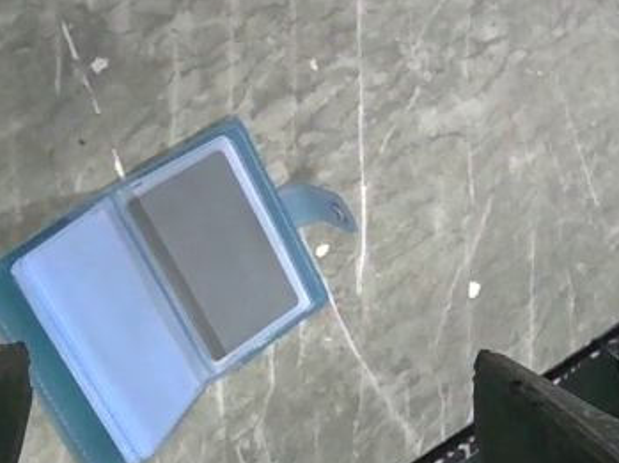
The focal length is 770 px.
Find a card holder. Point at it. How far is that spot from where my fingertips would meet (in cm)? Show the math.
Where the fingertips would meet: at (248, 364), depth: about 14.9 cm
Card holder: at (153, 288), depth: about 33.9 cm
Ahead = object depth - fingertip depth = 33.9 - 14.9 = 19.0 cm
Right of the fingertips: about -5.0 cm
Down from the fingertips: about -1.1 cm
Straight-line distance = sqrt(ahead^2 + right^2 + down^2) = sqrt(19.0^2 + (-5.0)^2 + (-1.1)^2) = 19.7 cm
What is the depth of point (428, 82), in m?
0.43
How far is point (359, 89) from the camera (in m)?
0.41
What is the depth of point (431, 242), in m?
0.43
